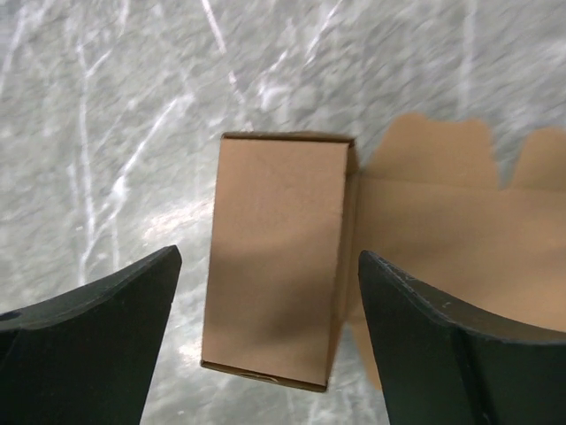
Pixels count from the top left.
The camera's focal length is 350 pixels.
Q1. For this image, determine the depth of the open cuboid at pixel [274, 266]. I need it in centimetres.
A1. around 15.0 centimetres

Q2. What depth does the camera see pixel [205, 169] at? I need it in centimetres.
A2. around 26.4 centimetres

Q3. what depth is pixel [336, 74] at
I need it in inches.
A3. around 9.9 inches

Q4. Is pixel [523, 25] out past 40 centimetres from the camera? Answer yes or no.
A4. no

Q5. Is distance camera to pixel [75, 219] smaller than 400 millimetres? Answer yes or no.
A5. yes

